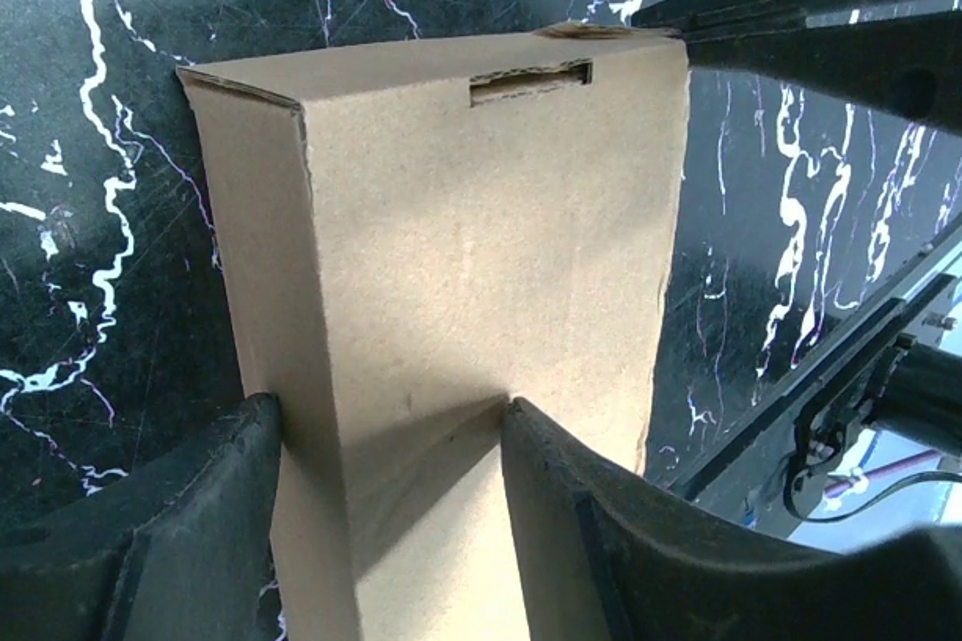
1. In 3D, how far are the fingertips from the cardboard at (446, 170) in inches? No need to be exact.
2 in
